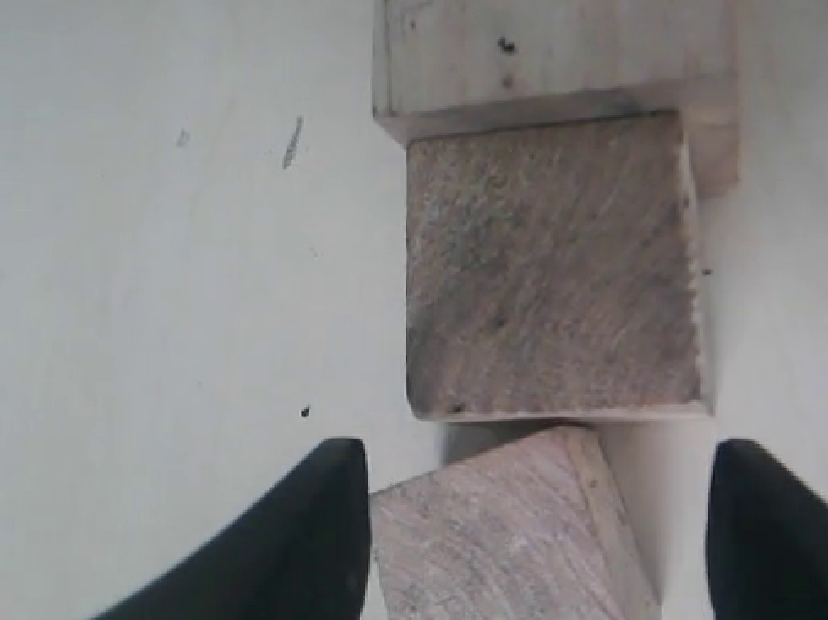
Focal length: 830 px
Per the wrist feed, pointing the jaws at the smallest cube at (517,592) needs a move down.
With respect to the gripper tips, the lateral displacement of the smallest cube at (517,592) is 0.2 in left.
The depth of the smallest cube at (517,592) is 5.4 in.
